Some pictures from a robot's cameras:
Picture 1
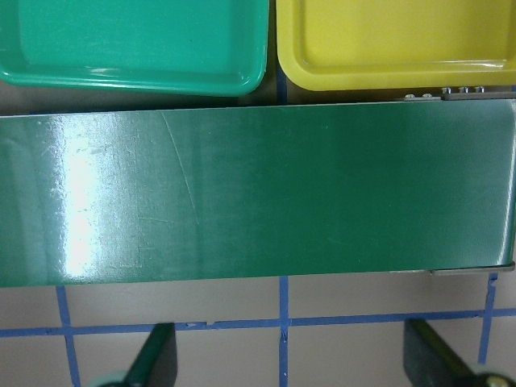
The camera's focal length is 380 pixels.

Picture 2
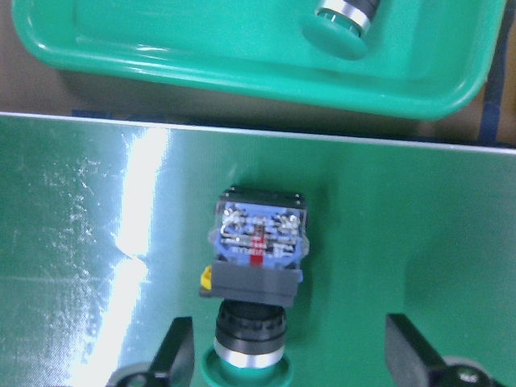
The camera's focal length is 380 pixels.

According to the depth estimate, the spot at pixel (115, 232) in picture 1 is 0.326 m from the camera.
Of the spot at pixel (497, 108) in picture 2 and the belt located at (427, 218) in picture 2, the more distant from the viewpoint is the spot at pixel (497, 108) in picture 2.
